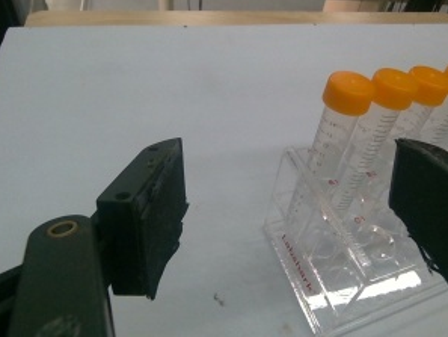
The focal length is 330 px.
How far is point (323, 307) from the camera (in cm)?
18.7
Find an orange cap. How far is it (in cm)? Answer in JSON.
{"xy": [349, 91], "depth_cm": 13.6}
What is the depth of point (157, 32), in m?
0.41
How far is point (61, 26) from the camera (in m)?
0.42
